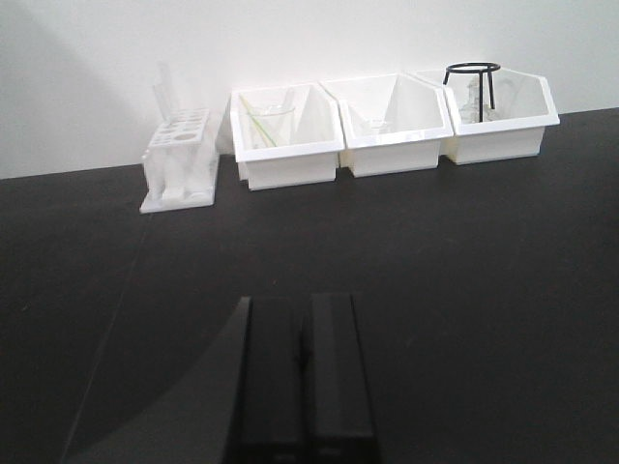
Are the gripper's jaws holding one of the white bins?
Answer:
No, the gripper's jaws are not holding any of the white bins.
Depth ordering question: the spot at pixel (486, 189) in front of the spot at pixel (111, 391) relative to the camera? Return JSON.
Answer:
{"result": false}
How far into the scene is the spot at pixel (439, 220), counting from the camera in millimeters? Return JSON.
Answer:
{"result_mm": 559}
Is the spot at pixel (338, 118) nearer to the point the photo was taken from than the spot at pixel (573, 364)? Return JSON.
Answer:
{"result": false}
Let me know the depth of the black worktop at pixel (464, 251). (Unit: millimeters) Return JSON.
Answer:
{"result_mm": 489}
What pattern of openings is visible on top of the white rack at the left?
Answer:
Rows of holes
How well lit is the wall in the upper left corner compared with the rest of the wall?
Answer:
Darker, in shadow
